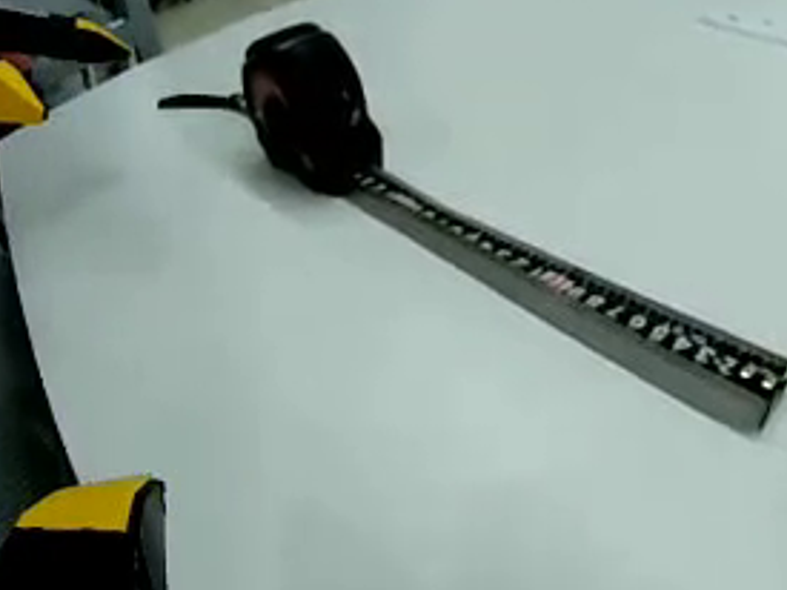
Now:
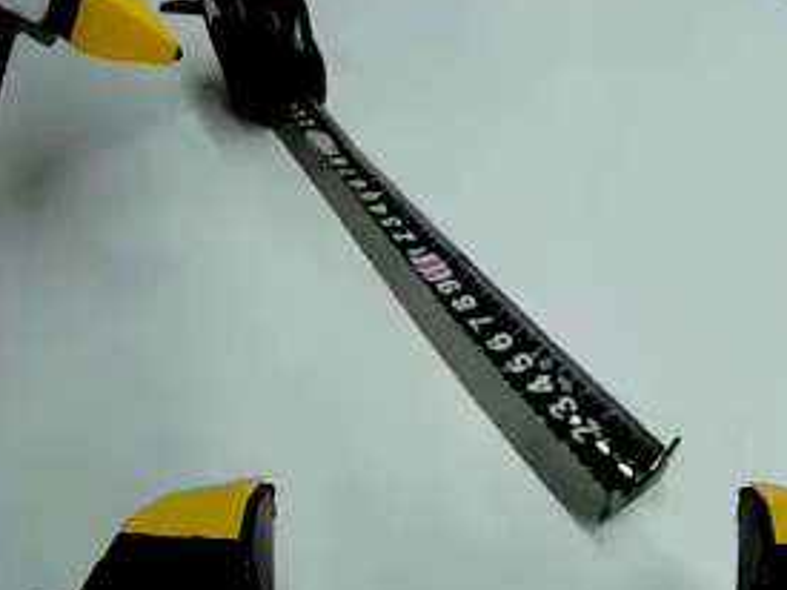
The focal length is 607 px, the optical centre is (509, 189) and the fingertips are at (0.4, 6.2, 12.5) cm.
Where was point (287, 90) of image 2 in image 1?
[350, 162]
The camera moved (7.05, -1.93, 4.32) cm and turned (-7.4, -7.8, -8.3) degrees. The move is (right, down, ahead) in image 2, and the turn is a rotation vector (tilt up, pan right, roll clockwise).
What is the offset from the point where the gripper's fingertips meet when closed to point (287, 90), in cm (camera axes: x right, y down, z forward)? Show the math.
Match in image 1: (350, 162)
Lens distortion: small
Corrected for the turn = (350, 162) rotated by (7.4, 7.8, 8.3) degrees = (445, 68)
Parallax in x = 445 - 287 = 158 px
Pixels from centre = 445 - 509 = -64 px
Depth = (focal length * move right - pixels from centre * move ahead) / parallax = (607 * 7.05 - (-64) * 4.32) / 158 = (4279.35 - (-276.48)) / 158 = 4555.83 / 158 = 28.8 cm
Right of the camera ≈ -11.2 cm
Down from the camera ≈ -5.0 cm
From the fingertips = (right, down, depth) - fingertips = (-11.2, -5.0, 28.8) - (0.4, 6.2, 12.5) = (-11.6, -11.2, 16.3) cm
Would the fingertips close on that exact spot? no
